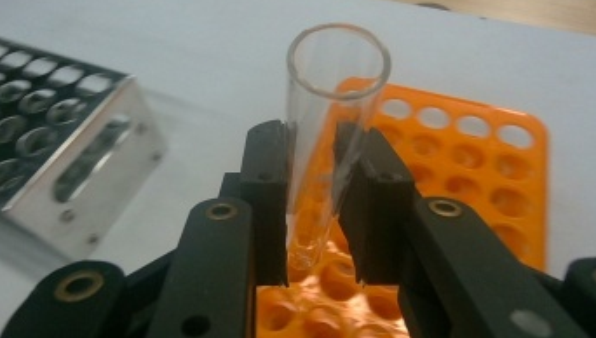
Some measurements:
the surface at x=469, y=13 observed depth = 37 centimeters
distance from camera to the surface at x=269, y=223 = 8 centimeters
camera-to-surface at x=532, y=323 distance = 5 centimeters
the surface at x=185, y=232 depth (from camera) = 7 centimeters
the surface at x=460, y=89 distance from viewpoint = 29 centimeters
